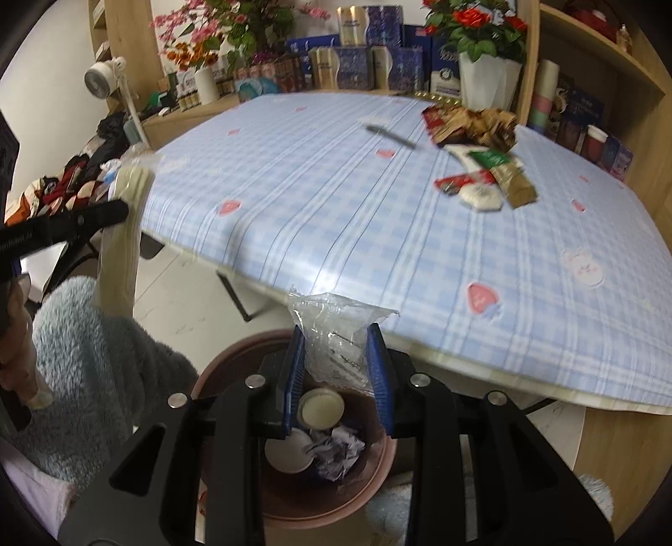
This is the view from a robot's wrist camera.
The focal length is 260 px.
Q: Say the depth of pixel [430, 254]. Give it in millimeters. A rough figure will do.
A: 196 millimeters
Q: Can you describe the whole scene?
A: A table with a blue and white checked cover fills much of the view, with crumpled wrappers on it and flowers and blue and gold boxes along its far side. In front, a gripper holds a piece of clear plastic over a round bin that already has some rubbish in it. At the left, a hand holds part of another black device, near someone's fuzzy grey-blue clothing.
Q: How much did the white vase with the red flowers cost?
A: I can't tell its price from the photo.
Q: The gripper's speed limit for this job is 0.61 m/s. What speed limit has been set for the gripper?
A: The speed limit is 0.61 m/s.
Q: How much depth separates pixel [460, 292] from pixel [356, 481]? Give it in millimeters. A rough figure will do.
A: 145 millimeters
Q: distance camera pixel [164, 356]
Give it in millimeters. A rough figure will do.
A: 331 millimeters
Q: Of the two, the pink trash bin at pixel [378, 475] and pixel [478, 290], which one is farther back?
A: the pink trash bin at pixel [378, 475]
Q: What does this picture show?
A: A gripper with blue-lined jaws holds a clear plastic wrapper above a round bin, next to a table with a blue checked cover.
